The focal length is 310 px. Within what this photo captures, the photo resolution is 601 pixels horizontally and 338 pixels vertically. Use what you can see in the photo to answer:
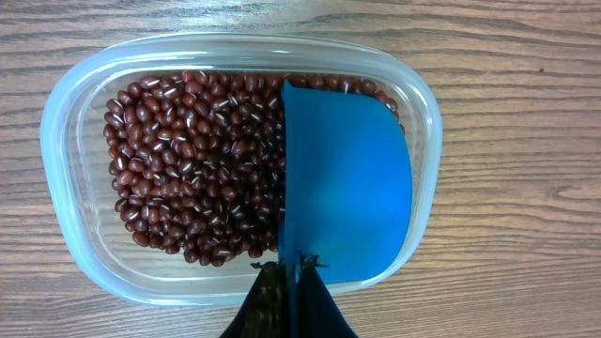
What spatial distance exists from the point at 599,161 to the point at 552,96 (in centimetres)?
7.9

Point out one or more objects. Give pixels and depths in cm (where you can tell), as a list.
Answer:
- beans (189, 169): 13.4 cm
- tub (70, 104): 10.5 cm
- blue scoop (347, 178)

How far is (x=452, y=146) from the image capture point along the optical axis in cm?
21.6

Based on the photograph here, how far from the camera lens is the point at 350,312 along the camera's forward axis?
25.7cm

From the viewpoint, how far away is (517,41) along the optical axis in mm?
197

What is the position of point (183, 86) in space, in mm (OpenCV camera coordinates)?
(-49, -35, 131)

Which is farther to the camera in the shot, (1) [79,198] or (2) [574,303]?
(2) [574,303]

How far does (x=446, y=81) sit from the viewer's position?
0.199 m

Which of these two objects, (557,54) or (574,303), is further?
(574,303)

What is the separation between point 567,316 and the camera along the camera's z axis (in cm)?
30.4

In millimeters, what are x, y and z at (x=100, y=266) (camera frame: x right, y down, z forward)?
(-85, 42, 130)

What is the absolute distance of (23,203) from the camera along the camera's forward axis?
0.605ft

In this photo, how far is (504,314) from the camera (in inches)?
11.36

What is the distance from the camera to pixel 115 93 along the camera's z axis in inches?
4.93

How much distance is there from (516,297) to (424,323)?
0.299 feet

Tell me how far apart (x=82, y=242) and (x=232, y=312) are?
145mm

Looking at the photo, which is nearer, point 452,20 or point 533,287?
point 452,20

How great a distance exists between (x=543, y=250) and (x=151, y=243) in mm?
314
